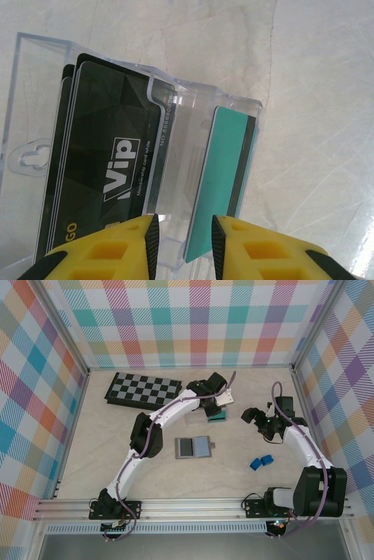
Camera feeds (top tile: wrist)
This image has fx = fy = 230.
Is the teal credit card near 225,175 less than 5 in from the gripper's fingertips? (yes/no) yes
